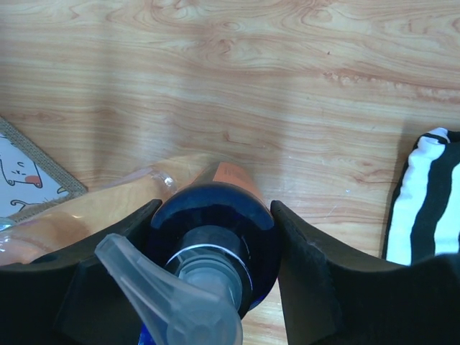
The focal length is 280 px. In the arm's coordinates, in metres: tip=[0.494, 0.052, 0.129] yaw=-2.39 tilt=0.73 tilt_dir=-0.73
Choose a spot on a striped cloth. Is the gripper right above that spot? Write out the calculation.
Striped cloth: pixel (424, 219)
Going straight down, the gripper lands at: (215, 207)
Offset right in the image ≈ 0.165 m
Offset up in the image ≈ -0.033 m
Image right, in the arm's axes = (cos(yaw), sin(yaw)) = (cos(-2.39), sin(-2.39)) = (-0.731, -0.683)
Image up, in the arm's axes = (-sin(yaw), cos(yaw)) = (0.683, -0.731)
Move = offset right * image right + offset up * image up = 0.165 * (-0.731, -0.683) + (-0.033) * (0.683, -0.731) = (-0.143, -0.089) m
Target = tip + move = (0.494, 0.052) + (-0.143, -0.089) = (0.351, -0.037) m
Distance to move = sqrt((-0.143)^2 + (-0.089)^2) = 0.168 m
Lined up (within 0.02 m)? 0.168 >= 0.02, so no
